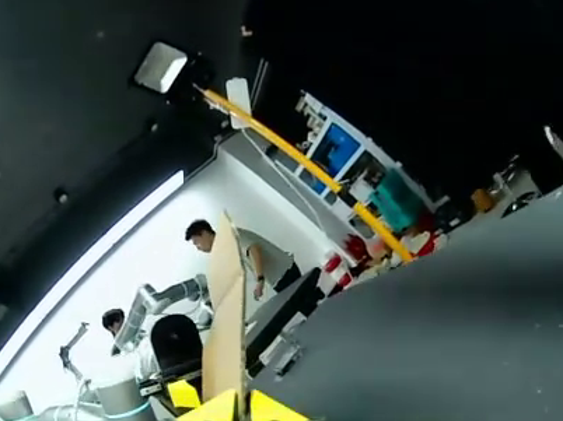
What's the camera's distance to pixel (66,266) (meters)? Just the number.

2.699

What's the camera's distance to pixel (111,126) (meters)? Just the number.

2.720

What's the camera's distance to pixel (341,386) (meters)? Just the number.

0.341

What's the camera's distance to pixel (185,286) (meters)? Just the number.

1.455

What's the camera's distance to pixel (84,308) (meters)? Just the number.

2.590

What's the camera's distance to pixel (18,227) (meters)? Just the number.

2.206

